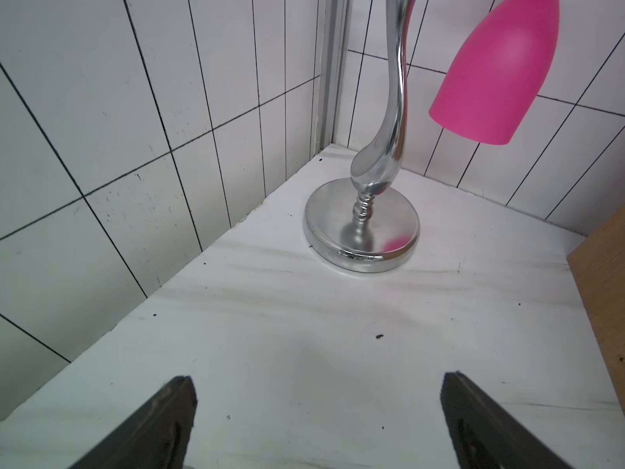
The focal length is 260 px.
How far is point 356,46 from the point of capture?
1.381ft

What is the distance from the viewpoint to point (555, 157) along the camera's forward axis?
0.365 m

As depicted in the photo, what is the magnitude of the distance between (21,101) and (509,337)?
1.377ft

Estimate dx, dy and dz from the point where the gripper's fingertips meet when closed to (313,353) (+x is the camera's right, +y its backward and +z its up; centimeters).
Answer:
(0.2, -13.4, -4.6)

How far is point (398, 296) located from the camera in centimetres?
27.7

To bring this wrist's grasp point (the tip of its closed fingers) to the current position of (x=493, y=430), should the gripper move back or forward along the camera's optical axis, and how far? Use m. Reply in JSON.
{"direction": "back", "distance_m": 0.029}

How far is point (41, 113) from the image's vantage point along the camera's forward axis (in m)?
0.171

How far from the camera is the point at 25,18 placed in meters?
0.150

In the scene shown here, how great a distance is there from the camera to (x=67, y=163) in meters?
0.194

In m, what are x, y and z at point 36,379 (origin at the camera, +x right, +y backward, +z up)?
(-0.218, -0.202, -0.106)

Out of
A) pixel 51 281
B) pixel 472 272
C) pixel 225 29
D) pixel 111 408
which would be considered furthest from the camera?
pixel 472 272

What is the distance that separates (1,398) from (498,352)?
1.330ft

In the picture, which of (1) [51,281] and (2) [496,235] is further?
(2) [496,235]

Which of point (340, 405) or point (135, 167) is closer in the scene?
point (340, 405)

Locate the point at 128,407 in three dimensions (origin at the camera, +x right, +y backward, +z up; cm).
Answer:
(-13.5, -19.0, -11.9)

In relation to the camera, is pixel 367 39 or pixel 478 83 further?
pixel 367 39

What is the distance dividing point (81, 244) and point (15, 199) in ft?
0.180

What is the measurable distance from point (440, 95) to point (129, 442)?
316mm

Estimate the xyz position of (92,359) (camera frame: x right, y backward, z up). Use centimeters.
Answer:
(-18.2, -21.3, -9.7)

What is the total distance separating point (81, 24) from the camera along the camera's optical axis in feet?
0.560

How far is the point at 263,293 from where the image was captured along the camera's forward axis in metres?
0.265

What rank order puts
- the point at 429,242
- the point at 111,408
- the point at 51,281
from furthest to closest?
the point at 429,242 → the point at 51,281 → the point at 111,408

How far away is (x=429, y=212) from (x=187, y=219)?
1.054ft

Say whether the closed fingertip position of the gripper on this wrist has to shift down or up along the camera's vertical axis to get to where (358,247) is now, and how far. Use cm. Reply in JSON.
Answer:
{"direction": "up", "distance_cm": 3.7}

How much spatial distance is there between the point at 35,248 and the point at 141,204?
3.23 inches

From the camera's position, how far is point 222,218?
1.179 feet

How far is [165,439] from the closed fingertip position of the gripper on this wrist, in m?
0.047
